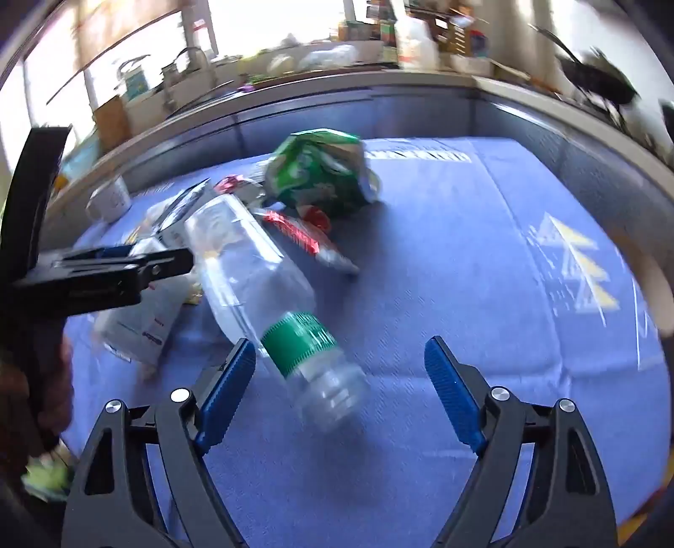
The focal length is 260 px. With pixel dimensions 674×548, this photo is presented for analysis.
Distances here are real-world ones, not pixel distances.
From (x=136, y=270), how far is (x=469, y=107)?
3.101 ft

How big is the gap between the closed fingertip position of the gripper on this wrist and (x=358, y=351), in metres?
0.044

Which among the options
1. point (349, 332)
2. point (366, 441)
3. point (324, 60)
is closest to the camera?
point (366, 441)

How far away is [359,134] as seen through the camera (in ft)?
2.232

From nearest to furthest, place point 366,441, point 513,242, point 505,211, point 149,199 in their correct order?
point 366,441, point 513,242, point 505,211, point 149,199

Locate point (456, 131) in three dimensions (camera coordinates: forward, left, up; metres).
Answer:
(0.713, -0.394, 0.485)

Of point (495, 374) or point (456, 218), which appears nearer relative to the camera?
point (495, 374)

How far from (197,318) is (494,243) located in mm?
281

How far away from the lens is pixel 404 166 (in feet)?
1.089

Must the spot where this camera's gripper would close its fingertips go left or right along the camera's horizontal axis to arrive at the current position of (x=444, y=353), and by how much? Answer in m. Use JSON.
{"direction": "right", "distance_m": 0.042}

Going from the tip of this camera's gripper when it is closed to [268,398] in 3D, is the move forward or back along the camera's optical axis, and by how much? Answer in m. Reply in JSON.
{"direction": "forward", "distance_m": 0.024}

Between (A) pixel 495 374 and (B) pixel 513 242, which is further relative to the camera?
(B) pixel 513 242

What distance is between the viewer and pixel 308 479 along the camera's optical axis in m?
0.117

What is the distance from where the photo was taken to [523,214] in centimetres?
23.8

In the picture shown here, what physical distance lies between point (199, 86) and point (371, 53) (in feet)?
2.468

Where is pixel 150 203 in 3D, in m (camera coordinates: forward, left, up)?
(0.396, 0.368, 0.141)

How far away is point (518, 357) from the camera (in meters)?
0.144

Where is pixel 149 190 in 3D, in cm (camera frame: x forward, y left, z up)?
(46.2, 43.9, 19.9)

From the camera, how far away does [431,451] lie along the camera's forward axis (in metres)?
0.119

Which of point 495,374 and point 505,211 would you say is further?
point 505,211

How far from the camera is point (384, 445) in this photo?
127mm

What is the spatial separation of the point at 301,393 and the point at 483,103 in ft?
3.153

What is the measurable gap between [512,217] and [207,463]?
35.5cm

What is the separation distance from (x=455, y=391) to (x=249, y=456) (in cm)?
12.9

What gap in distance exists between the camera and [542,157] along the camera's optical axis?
0.486 metres

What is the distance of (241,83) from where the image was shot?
682 mm

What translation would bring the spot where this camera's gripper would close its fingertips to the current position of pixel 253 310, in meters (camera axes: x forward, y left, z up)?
(0.007, 0.048, 0.018)
